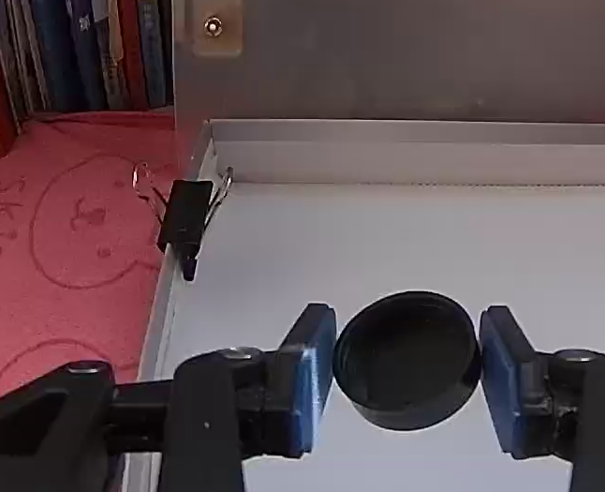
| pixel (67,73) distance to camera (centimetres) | 32.9 |
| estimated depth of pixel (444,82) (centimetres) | 29.2 |
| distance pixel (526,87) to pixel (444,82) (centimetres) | 3.7 |
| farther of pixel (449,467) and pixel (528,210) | pixel (528,210) |
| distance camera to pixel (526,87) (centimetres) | 29.1 |
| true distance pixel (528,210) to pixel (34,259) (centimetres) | 21.1 |
